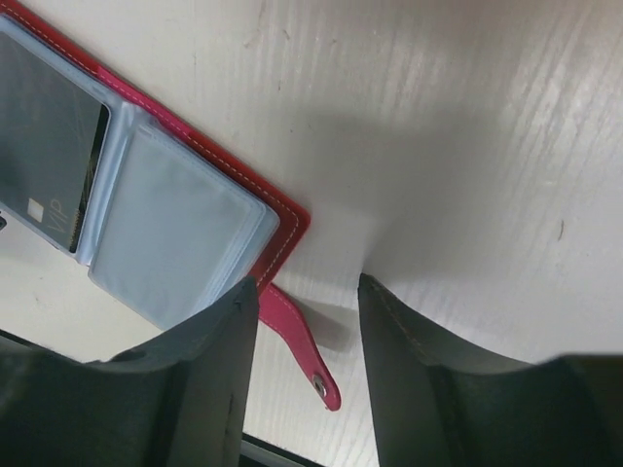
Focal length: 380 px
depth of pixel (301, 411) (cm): 19.7
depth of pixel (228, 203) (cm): 14.9
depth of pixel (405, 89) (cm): 11.7
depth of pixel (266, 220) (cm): 14.7
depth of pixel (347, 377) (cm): 17.7
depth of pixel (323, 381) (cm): 16.8
